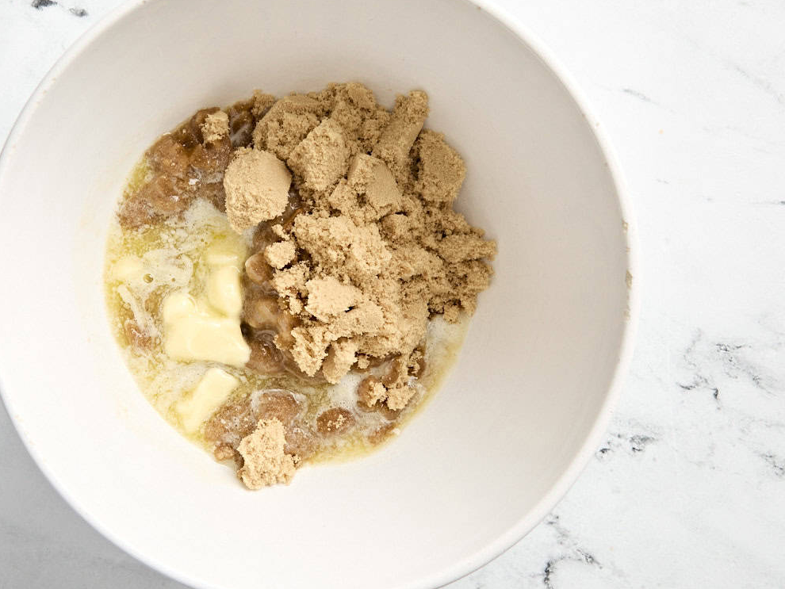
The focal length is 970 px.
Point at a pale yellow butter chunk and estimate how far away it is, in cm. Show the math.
Location: (201, 333)
Endpoints: (161, 311), (248, 358)
Apparent size = √((248 − 161)² + (358 − 311)²) = 99 px
Real size ≈ 4.0 cm
Distance from the camera = focal length × real size / apparent size = 970 × 4.0 / 99 = 39.2 cm
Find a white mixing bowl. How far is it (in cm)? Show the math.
Location: (506, 347)
Endpoints: (78, 43), (544, 514)
Apparent size = √((544 − 78)² + (514 − 43)²) = 663 px
Real size ≈ 24.7 cm
Distance from the camera = focal length × real size / apparent size = 970 × 24.7 / 663 = 36.1 cm
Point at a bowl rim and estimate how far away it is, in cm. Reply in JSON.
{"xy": [628, 233], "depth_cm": 33.0}
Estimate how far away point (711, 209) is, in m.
0.399
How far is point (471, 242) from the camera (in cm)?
38.5
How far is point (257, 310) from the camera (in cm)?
38.4
